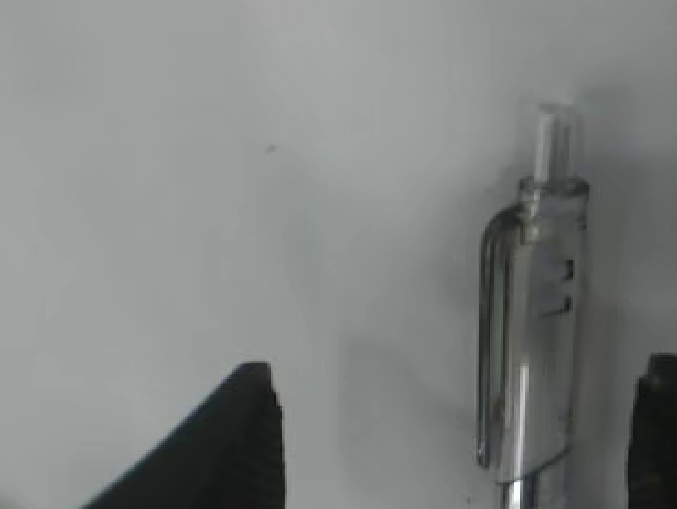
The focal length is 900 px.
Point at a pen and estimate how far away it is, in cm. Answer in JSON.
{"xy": [535, 240], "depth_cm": 13.2}
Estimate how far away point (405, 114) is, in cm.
14.0
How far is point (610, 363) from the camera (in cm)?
14.3
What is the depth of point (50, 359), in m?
0.160
